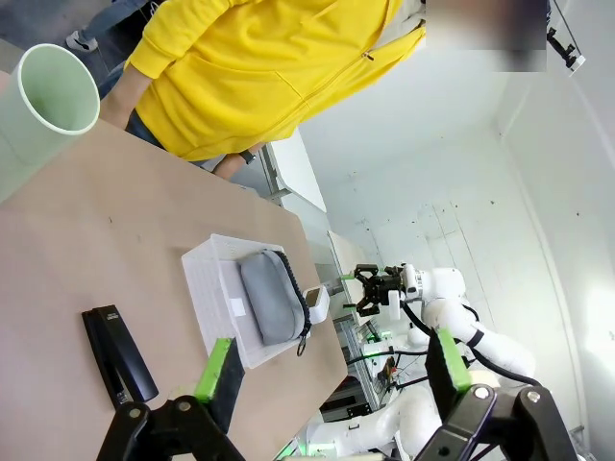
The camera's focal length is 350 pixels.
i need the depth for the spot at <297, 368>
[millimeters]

~789 mm

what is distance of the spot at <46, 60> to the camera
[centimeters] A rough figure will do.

~21 cm

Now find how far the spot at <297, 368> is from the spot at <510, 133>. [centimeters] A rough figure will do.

~345 cm

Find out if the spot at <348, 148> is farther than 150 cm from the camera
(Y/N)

Y

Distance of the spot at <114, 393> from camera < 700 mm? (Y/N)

Y

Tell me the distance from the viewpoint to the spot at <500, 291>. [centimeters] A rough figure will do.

~310 cm

